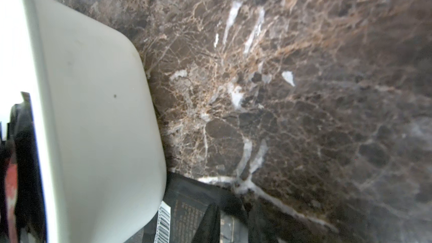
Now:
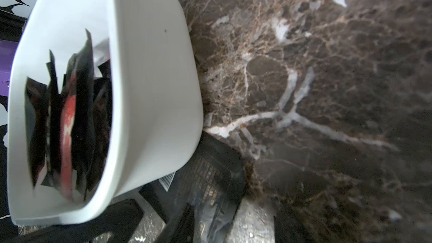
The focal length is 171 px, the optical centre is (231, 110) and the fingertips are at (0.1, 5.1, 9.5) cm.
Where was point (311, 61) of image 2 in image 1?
[264, 134]
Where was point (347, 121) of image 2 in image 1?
[296, 197]
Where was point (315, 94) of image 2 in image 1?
[268, 166]
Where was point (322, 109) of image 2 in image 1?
[274, 182]
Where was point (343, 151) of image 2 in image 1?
[292, 224]
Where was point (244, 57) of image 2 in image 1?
[202, 117]
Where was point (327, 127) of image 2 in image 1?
[279, 200]
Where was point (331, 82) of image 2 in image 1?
[282, 158]
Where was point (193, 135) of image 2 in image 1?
[156, 193]
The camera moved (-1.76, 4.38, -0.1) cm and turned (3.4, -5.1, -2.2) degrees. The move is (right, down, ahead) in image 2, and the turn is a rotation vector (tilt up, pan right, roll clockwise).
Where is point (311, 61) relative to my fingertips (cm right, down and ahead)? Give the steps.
In image 1: (264, 134)
Lens distortion: small
Corrected for the turn = (264, 134) rotated by (-3.4, 5.1, 2.2) degrees = (279, 147)
Disparity in y = 147 - 61 = 86 px
Pixels from centre = 147 - 110 = 37 px
Depth = (focal length * move down - pixels from centre * move ahead) / disparity = (171 * 4.38 - 37 * (-0.1)) / 86 = (748.98 - (-3.7)) / 86 = 752.68 / 86 = 8.8 cm
Right of the camera ≈ 4.1 cm
Down from the camera ≈ -2.3 cm
From the fingertips = (right, down, depth) - fingertips = (4.1, -2.3, 8.8) - (0.1, 5.1, 9.5) = (4.0, -7.4, -0.7) cm
Would closing now pinch that exact spot? no
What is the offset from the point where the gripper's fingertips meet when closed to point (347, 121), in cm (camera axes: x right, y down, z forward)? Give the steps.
In image 1: (296, 197)
Lens distortion: small
Corrected for the turn = (296, 197) rotated by (-3.4, 5.1, 2.2) degrees = (313, 217)
Disparity in y = 217 - 121 = 96 px
Pixels from centre = 217 - 110 = 107 px
Depth = (focal length * move down - pixels from centre * move ahead) / disparity = (171 * 4.38 - 107 * (-0.1)) / 96 = (748.98 - (-10.7)) / 96 = 759.68 / 96 = 7.9 cm
Right of the camera = (x - centre x) * depth / focal length = (347 - 231) * 7.9 / 171 = 5.4 cm
Down from the camera = (y - centre y) * depth / focal length = (121 - 110) * 7.9 / 171 = 0.5 cm
From the fingertips = (right, down, depth) - fingertips = (5.4, 0.5, 7.9) - (0.1, 5.1, 9.5) = (5.3, -4.6, -1.6) cm
Would closing now pinch that exact spot? no
